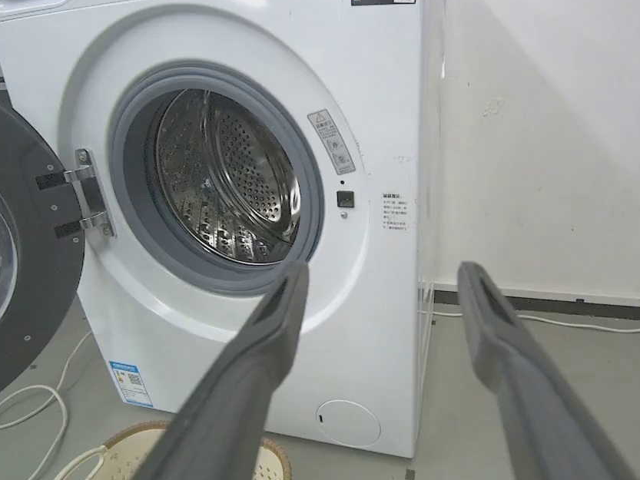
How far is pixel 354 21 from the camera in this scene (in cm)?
39.4

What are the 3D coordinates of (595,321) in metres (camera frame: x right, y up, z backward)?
(0.740, -0.219, -0.911)

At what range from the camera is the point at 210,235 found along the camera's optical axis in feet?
2.364

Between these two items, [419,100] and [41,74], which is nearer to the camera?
[419,100]

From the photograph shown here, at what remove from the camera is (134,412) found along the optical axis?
2.773 feet

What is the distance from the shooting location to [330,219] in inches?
20.30

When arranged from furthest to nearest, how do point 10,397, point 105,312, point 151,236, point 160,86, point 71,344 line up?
point 71,344 → point 10,397 → point 105,312 → point 151,236 → point 160,86

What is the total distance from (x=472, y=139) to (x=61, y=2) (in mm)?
793

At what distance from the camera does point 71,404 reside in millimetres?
892

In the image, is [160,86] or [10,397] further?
[10,397]

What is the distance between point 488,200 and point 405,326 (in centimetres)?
56.1

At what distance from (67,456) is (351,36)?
0.890 metres

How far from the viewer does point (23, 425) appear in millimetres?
852

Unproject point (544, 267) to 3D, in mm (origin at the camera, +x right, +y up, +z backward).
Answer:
(599, -73, -935)

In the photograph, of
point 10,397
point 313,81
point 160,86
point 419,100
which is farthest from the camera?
point 10,397

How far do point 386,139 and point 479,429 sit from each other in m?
0.595

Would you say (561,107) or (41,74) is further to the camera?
(561,107)

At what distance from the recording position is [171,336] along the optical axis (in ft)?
2.272

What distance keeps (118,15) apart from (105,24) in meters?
0.025

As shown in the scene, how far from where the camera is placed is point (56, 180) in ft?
1.952

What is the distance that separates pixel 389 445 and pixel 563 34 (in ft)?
2.945

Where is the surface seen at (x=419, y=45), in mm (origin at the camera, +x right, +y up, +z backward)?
(102, 200, -380)

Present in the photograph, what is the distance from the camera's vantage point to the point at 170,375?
74.0cm
